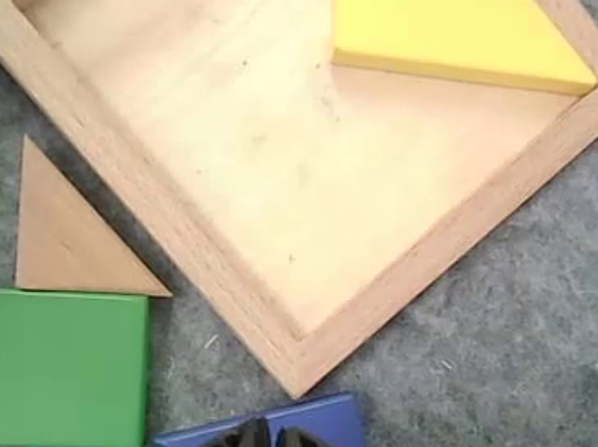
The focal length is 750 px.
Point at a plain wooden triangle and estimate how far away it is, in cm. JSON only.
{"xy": [63, 244], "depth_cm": 18.1}
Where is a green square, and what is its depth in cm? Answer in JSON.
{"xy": [63, 368], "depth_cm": 17.8}
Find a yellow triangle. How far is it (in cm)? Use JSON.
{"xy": [440, 14], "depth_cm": 19.7}
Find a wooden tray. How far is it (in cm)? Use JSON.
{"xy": [116, 185], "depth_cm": 18.4}
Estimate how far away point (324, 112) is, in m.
0.198
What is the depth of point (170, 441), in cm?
18.3
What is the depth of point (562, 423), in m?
0.203
